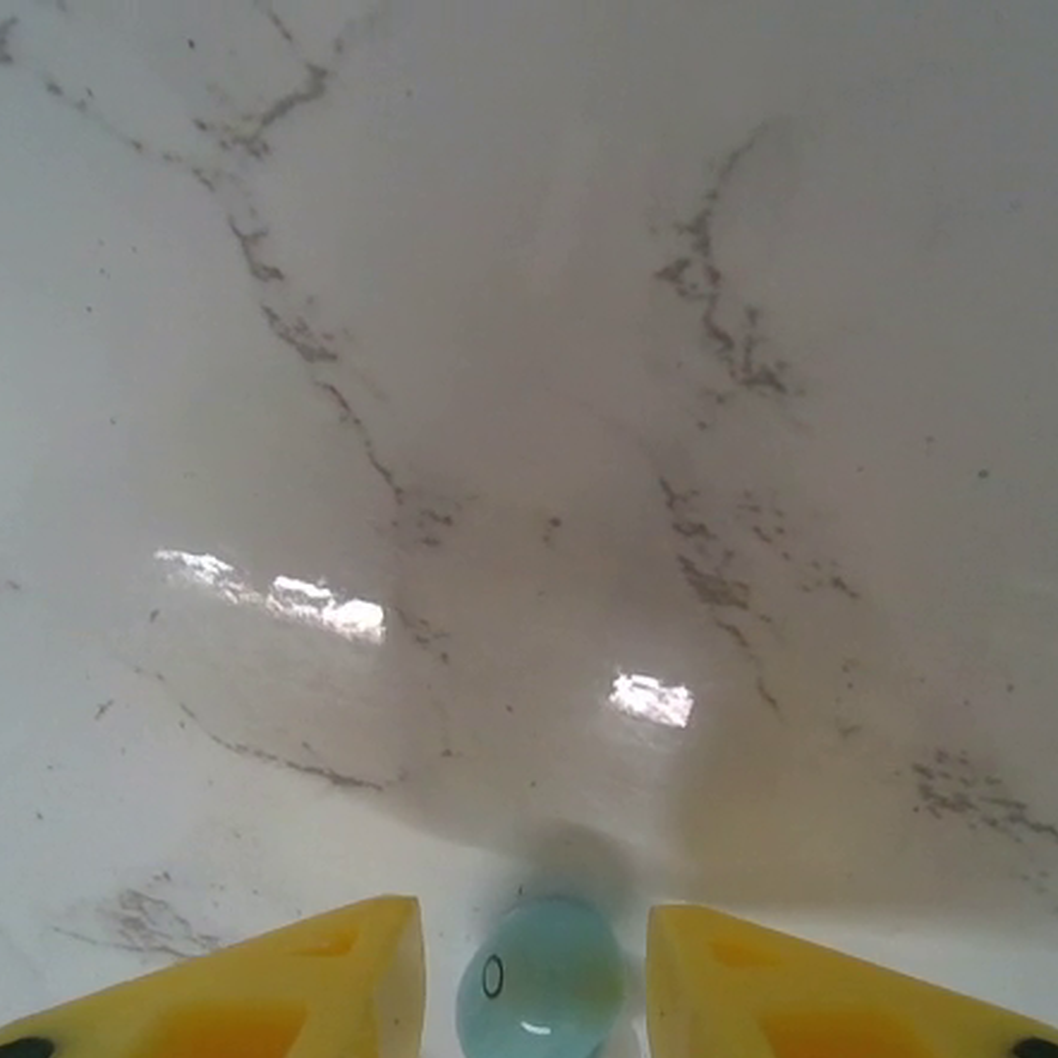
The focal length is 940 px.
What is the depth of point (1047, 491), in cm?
7.2
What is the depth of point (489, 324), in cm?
7.4
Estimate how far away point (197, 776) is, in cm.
10.4
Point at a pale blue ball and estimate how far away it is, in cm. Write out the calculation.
Pixel: (539, 994)
Edge pixels: (458, 992), (623, 992)
Apparent span = 623 − 458 = 165 px
True span ≈ 1.6 cm
Distance from the camera = focal length × true span ÷ apparent span = 940 × 1.6 ÷ 165 = 9.1 cm
